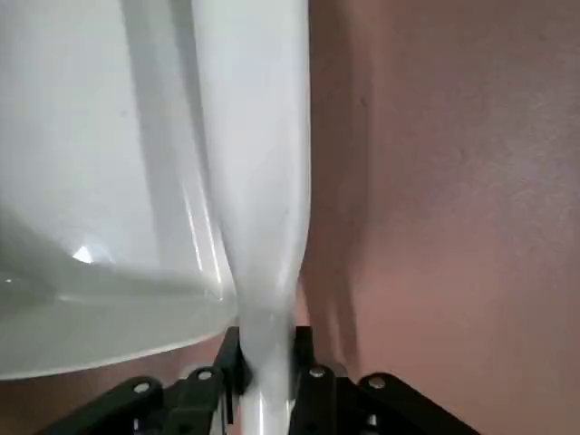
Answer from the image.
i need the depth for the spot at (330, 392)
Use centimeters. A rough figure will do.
10 centimeters
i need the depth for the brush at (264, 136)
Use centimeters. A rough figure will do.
12 centimeters
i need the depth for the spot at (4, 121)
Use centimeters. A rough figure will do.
19 centimeters
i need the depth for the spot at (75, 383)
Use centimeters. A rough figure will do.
21 centimeters
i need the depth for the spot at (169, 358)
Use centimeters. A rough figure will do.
21 centimeters
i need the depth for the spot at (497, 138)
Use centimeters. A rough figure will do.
19 centimeters
